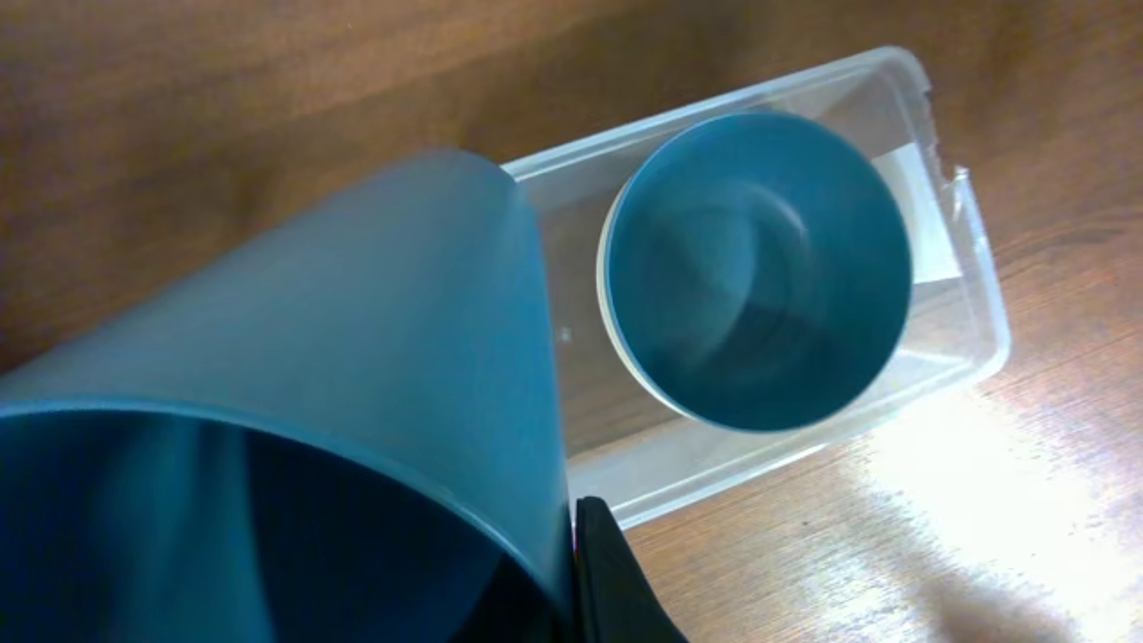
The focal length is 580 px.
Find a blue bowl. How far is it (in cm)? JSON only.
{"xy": [756, 275], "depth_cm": 37.0}
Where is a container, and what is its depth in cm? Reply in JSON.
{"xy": [652, 461], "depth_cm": 38.7}
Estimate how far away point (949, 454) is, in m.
0.41
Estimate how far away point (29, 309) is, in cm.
34.6
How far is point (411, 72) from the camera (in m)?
0.38
